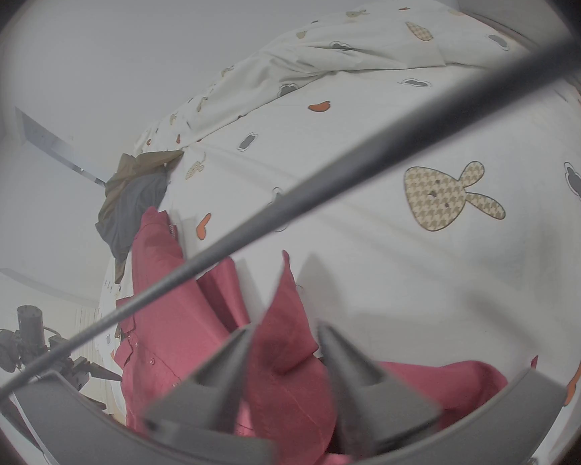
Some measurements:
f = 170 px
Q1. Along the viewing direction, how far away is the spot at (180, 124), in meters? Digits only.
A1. 0.603

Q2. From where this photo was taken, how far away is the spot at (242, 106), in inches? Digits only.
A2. 14.1

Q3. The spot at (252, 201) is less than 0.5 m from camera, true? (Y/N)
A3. Y

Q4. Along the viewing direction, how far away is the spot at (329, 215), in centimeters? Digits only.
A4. 15.1

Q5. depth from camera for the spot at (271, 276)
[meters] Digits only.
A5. 0.157

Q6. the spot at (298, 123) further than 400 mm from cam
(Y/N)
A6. N

